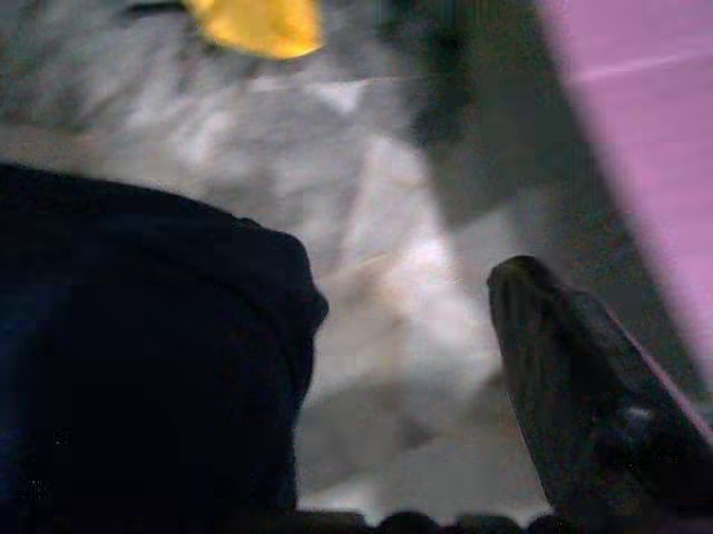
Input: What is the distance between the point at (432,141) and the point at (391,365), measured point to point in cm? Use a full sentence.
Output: The distance separating the point at (432,141) and the point at (391,365) is roughly 42.8 centimeters.
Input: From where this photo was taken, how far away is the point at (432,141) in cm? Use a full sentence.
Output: The estimated depth of the point at (432,141) from the camera is 85.8 centimeters.
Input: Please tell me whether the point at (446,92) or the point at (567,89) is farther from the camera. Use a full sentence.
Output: Between the point at (446,92) and the point at (567,89), the greater distance from the camera belongs to the point at (446,92).
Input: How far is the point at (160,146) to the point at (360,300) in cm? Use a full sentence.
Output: The distance separating the point at (160,146) and the point at (360,300) is roughly 51.6 centimeters.
